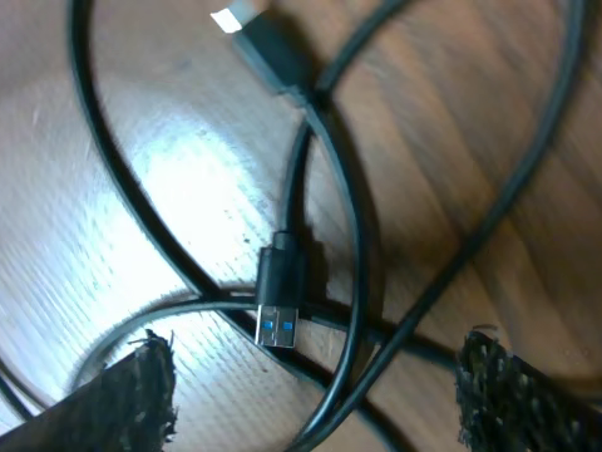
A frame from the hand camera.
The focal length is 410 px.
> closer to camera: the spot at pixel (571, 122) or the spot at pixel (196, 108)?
the spot at pixel (571, 122)
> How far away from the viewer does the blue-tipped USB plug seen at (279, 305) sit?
5.0 inches
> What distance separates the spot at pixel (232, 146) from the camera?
5.1 inches
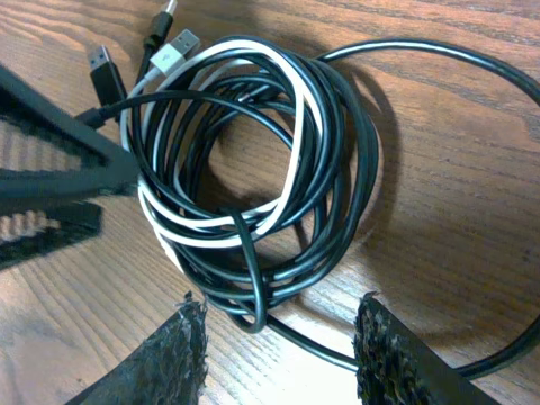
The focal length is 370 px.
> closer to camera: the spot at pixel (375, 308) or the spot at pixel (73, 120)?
the spot at pixel (375, 308)
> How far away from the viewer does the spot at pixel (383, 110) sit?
6.3 inches
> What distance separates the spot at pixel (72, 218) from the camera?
7.1 inches
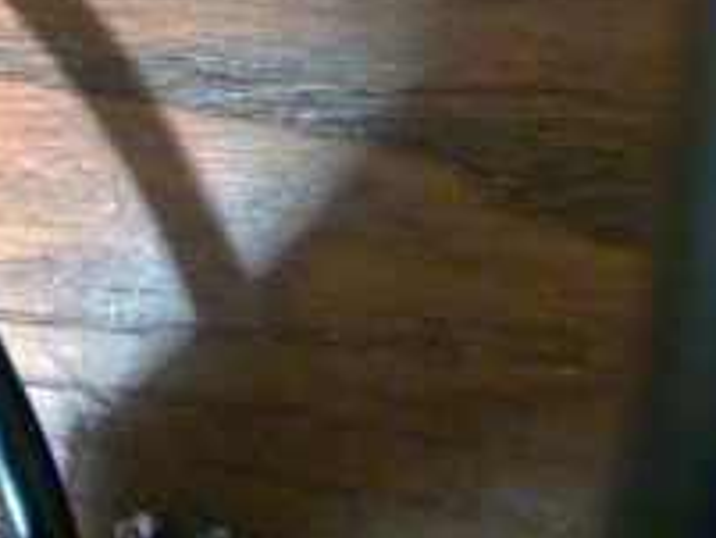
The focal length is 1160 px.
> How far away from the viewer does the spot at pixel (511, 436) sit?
3.2 inches
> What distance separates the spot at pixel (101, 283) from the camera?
3.5 inches
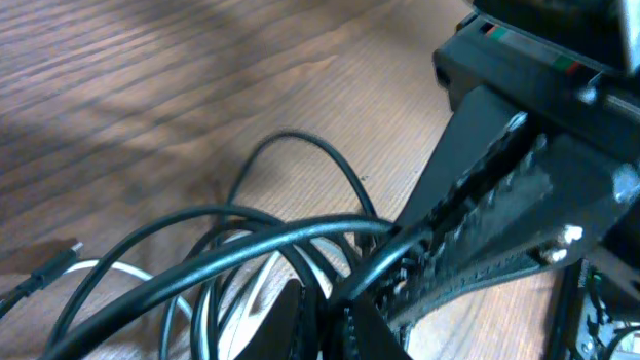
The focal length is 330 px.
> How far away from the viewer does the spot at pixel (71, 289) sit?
6.6 inches
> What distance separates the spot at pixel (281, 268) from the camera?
8.8 inches
